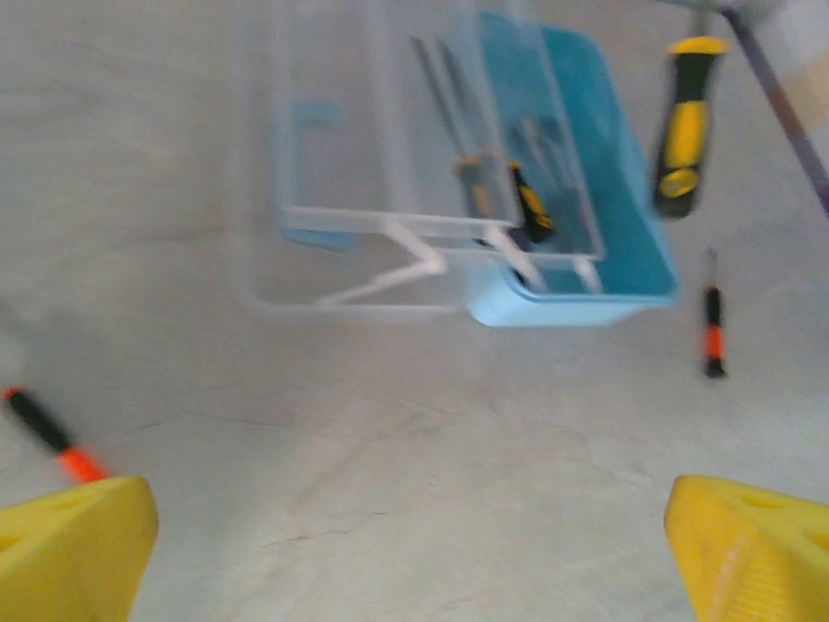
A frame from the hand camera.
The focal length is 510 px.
> If the two objects were actually the same size, which would look smaller in the image, the black-and-orange screwdriver near (47, 434) or the yellow-handled screwdriver near (684, 122)?
(a) the yellow-handled screwdriver
(b) the black-and-orange screwdriver
b
> In the camera's view, shifting the gripper which way, left or right, would widen the sideways gap to the yellow-handled screwdriver near (684, 122)?
(a) right
(b) left
b
> Does a tool sliding straight from the black-and-orange screwdriver near (47, 434) to the yellow-handled screwdriver near (684, 122) move toward the image's left edge?
(a) yes
(b) no
b
> Plotting raw top-origin pixel (x, y) centers on a standard y-up chart, which point sits nearer the chart's bottom, the yellow-handled screwdriver near (684, 122) or the black-and-orange screwdriver near (47, 434)?
(a) the black-and-orange screwdriver
(b) the yellow-handled screwdriver
b
> Relative to the black-and-orange screwdriver near (47, 434), does the yellow-handled screwdriver near (684, 122) belong to the background or the foreground of the shot?
(a) the background
(b) the foreground
b
